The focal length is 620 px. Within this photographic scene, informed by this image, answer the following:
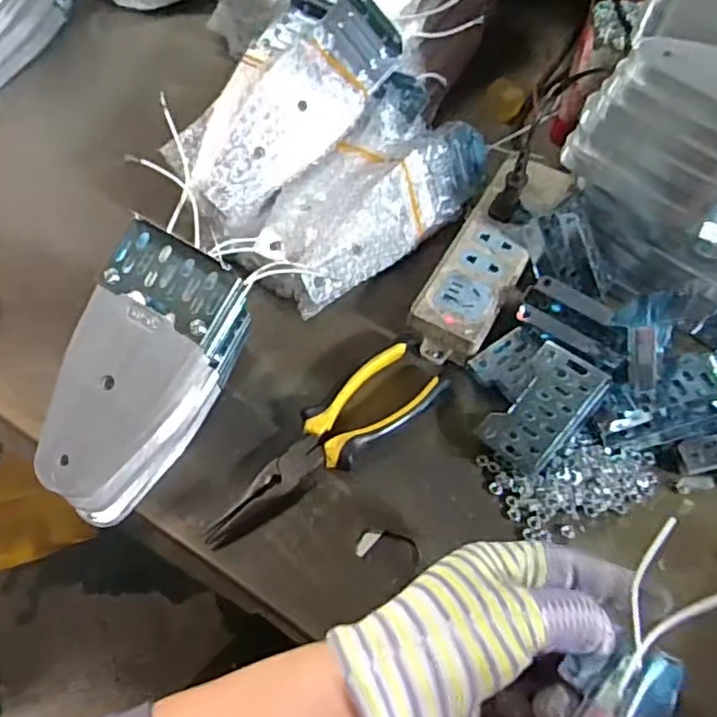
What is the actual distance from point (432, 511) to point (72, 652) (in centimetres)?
90.1

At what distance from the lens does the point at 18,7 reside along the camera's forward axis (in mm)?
561

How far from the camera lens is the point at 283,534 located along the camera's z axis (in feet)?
1.246

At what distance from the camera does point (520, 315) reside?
43.9cm

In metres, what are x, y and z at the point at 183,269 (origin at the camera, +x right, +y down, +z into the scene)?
(-0.099, -0.049, 0.348)

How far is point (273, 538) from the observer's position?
378 millimetres

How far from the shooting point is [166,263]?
0.350 metres

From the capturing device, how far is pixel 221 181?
44.6cm

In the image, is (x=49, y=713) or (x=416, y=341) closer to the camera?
(x=416, y=341)

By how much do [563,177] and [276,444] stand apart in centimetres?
29.4

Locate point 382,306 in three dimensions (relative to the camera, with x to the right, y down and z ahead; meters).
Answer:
(0.016, -0.037, 0.478)

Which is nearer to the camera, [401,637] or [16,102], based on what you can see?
[401,637]

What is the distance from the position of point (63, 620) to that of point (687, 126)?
3.646 ft

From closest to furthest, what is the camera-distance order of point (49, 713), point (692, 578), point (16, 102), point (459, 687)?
point (459, 687)
point (692, 578)
point (16, 102)
point (49, 713)

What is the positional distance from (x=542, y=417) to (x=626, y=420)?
0.064 m

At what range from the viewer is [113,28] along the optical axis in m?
0.616

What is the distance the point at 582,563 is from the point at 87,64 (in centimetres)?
59.8

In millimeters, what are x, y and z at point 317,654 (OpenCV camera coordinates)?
(-18, 131, 261)

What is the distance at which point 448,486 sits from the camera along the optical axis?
16.15 inches

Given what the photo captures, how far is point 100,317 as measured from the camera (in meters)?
0.345

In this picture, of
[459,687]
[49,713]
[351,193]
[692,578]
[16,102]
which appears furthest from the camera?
[49,713]

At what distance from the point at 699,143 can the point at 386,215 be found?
190 millimetres

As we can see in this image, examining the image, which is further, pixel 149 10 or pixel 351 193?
pixel 149 10
